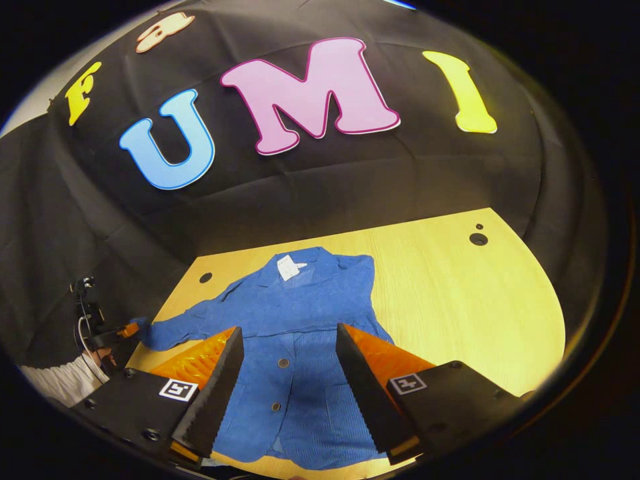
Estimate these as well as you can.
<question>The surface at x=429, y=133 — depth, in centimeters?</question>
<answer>The surface at x=429, y=133 is at a depth of 42 centimeters.</answer>
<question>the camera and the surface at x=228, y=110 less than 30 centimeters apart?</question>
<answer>no</answer>
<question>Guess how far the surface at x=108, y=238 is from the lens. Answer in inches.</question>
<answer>Along the camera's viewing axis, the surface at x=108, y=238 is 22 inches out.</answer>
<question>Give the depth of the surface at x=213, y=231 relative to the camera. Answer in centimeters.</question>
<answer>The camera sees the surface at x=213, y=231 at a depth of 69 centimeters.</answer>
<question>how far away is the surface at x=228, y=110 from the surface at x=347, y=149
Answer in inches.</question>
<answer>The surface at x=228, y=110 lies at a distance from the surface at x=347, y=149 of about 13 inches.</answer>
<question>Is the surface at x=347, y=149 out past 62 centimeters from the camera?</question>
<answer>no</answer>
